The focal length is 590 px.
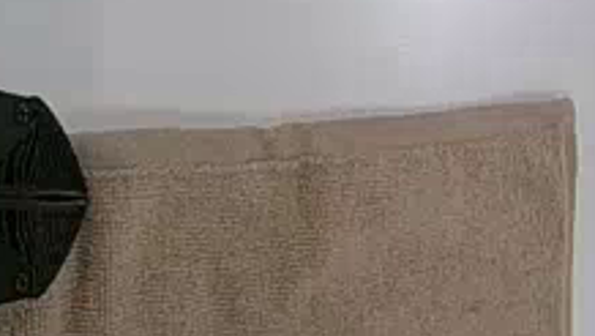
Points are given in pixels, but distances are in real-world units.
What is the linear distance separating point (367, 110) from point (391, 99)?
12mm

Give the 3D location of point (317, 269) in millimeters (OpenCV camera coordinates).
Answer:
(8, 40, 232)

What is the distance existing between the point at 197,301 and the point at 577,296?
0.20 m

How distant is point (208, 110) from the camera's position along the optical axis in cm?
21.2

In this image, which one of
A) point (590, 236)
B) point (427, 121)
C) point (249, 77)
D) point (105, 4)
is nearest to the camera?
point (105, 4)

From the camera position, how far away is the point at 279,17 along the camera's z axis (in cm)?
22.1

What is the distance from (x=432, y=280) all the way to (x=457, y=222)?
0.03m

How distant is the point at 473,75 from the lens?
260mm

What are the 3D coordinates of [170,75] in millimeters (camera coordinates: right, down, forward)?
(-44, -32, 205)

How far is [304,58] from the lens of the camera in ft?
0.74

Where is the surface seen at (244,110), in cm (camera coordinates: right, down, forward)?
(-2.0, -2.1, 21.8)

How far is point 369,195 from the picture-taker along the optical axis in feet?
0.79

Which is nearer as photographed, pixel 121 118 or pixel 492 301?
pixel 121 118

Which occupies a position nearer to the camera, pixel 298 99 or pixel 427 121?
pixel 298 99

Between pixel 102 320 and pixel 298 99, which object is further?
pixel 298 99

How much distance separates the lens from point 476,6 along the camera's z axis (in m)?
0.26

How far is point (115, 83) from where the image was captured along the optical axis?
0.646 feet

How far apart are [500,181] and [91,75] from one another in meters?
0.18

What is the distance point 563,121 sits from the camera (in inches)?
11.16

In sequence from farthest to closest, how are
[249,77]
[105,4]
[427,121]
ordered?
1. [427,121]
2. [249,77]
3. [105,4]

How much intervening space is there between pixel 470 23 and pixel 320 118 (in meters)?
0.08

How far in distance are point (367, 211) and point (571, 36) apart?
0.13 meters

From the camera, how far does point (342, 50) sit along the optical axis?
0.23m
